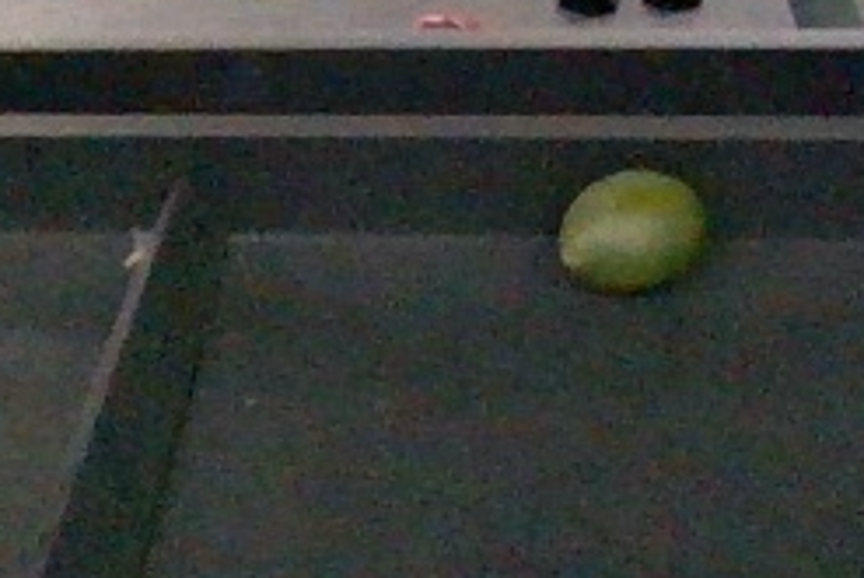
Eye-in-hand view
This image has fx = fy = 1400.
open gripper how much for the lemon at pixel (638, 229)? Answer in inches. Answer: 3.2 in
